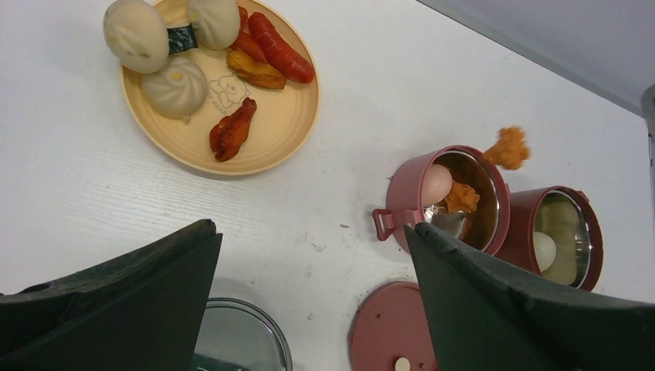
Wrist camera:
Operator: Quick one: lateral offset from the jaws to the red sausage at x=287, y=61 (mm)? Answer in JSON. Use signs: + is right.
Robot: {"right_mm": -39}
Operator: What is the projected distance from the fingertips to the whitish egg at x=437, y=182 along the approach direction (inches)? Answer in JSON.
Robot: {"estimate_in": 7.5}
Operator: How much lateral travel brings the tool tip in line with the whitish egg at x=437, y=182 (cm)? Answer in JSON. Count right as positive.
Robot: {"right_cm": 14.2}
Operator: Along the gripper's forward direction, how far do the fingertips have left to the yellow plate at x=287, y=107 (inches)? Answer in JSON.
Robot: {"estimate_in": 9.3}
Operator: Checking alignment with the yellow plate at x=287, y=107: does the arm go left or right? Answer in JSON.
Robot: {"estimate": "left"}
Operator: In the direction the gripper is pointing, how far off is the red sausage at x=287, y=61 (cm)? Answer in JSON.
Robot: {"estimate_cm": 25.7}
